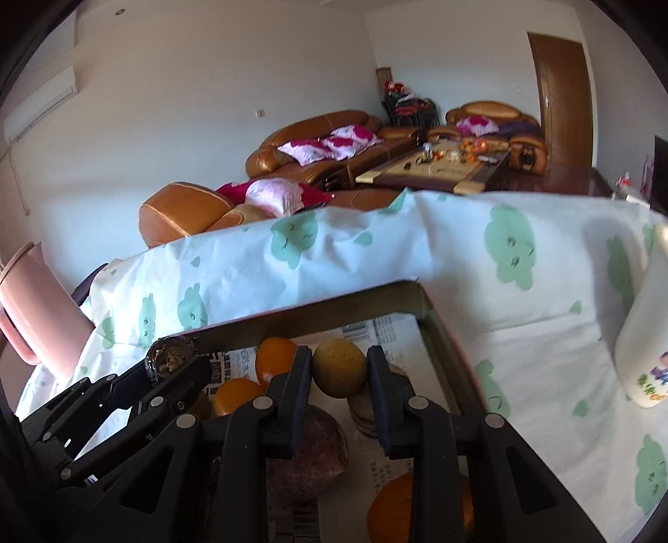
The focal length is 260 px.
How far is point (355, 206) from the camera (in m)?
1.29
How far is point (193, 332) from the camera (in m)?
0.16
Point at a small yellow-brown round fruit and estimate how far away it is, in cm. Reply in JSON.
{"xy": [339, 364], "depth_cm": 10.3}
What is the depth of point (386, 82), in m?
3.11
